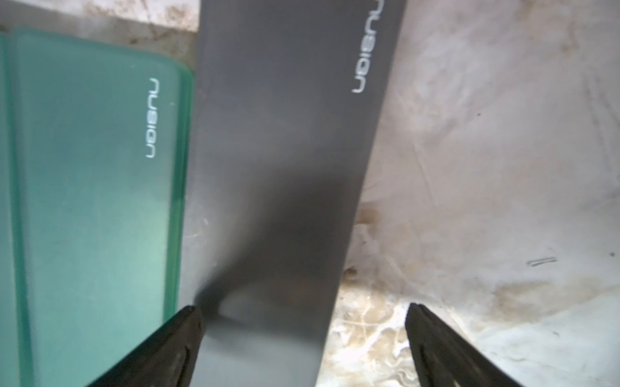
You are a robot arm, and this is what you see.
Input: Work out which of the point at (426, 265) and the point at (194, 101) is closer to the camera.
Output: The point at (194, 101)
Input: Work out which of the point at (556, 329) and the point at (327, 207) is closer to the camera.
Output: The point at (327, 207)
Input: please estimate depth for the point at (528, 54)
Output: 90 mm
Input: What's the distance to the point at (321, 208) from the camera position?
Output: 82 mm
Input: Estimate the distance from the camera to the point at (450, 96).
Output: 95 mm
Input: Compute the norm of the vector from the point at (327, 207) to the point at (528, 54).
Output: 103 mm
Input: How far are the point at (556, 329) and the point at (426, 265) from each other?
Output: 73 mm
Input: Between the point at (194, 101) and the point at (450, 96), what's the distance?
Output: 105 mm
